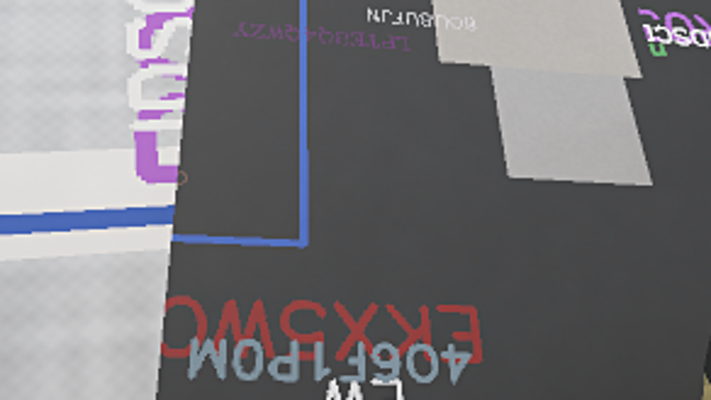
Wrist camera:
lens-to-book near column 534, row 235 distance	12.1 centimeters
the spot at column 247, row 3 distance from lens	13.6 centimeters
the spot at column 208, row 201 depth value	11.6 centimeters
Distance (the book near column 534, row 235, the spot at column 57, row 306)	6.8 centimeters
